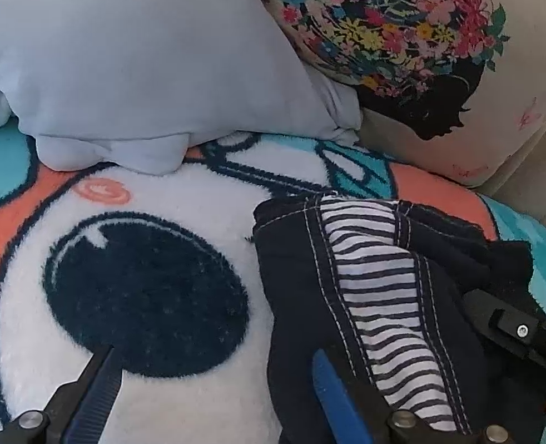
- grey pillow (x, y): x=66, y=20
- nearer item, the point at x=144, y=340 vs the point at x=46, y=146: The point at x=144, y=340.
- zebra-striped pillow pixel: Not in this picture.
- the point at x=322, y=363 z distance from camera: 10.7 centimeters.
- camera-to-flowered pillow seen at x=416, y=14 distance: 17.8 centimeters.
